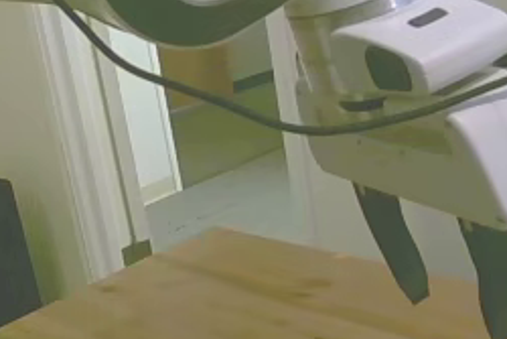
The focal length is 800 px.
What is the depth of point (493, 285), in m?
0.461
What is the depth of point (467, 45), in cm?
38.9
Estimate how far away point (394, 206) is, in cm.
53.5
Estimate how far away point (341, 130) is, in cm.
51.0
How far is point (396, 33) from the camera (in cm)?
40.2
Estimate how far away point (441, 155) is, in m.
0.425
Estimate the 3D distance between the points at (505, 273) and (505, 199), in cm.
8.5
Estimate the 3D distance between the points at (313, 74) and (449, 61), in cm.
9.4
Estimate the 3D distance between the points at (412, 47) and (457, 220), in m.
0.116
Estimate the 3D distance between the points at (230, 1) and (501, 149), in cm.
15.0
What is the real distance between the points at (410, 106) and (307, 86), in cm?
12.6
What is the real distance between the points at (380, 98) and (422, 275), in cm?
16.5
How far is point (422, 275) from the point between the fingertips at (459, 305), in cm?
4.1
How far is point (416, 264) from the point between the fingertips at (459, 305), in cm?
4.4
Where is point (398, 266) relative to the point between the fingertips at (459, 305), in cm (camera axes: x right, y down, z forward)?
-3.8, -2.1, 2.3
